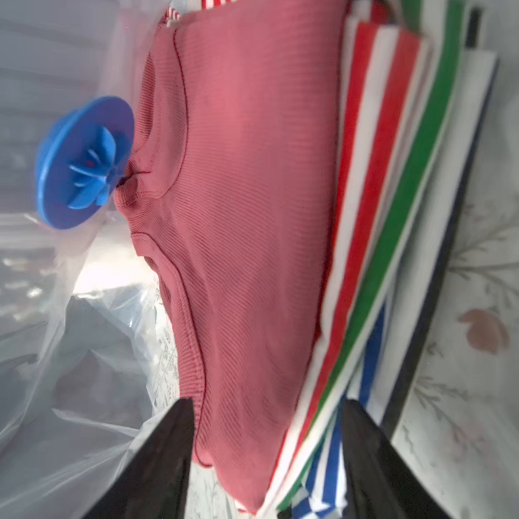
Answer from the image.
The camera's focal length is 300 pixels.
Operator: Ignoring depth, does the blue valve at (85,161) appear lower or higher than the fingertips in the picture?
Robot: higher
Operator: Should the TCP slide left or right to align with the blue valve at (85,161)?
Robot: left
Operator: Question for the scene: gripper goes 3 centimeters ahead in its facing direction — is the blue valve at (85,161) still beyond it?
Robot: yes
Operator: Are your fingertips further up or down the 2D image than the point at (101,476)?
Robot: up
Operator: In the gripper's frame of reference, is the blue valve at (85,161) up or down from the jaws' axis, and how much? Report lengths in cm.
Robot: up by 6.5 centimeters
